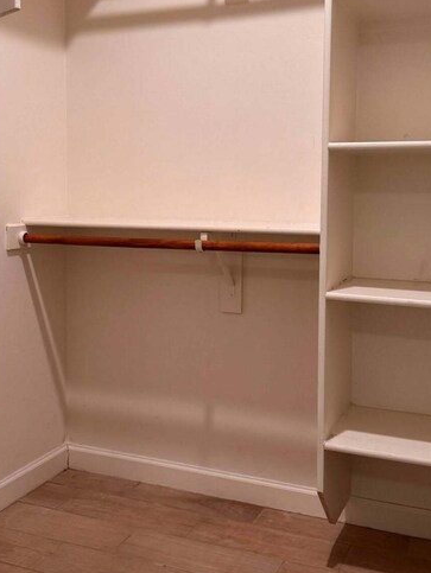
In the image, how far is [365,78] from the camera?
90.1 inches

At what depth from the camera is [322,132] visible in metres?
2.12

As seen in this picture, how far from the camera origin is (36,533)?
2369 millimetres

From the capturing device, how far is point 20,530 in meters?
2.38

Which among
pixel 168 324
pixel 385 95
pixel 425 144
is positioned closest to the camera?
pixel 425 144

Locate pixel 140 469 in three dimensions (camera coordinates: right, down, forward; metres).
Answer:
(-0.27, 0.66, 2.77)

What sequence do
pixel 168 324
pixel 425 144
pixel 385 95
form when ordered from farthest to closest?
1. pixel 168 324
2. pixel 385 95
3. pixel 425 144

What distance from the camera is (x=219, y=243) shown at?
2.27 m

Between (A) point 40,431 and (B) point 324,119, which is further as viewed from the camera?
(A) point 40,431

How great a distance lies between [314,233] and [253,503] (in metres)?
1.02

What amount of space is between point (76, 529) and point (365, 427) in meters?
0.96

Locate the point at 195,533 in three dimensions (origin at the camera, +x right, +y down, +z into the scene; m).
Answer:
(-0.06, 0.77, 2.39)

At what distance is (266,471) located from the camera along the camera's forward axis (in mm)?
2598

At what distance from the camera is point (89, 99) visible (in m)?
2.71

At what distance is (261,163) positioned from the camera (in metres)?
2.46

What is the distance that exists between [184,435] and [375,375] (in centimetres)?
74

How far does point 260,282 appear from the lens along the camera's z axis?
252 centimetres

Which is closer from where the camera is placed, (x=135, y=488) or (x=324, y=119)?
(x=324, y=119)

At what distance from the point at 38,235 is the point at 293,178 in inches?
34.4

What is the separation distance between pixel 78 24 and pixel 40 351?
1213mm

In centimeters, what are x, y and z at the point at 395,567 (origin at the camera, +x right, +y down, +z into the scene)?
(51, 80, 221)

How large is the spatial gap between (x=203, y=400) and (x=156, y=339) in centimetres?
27

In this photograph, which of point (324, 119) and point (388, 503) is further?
point (388, 503)
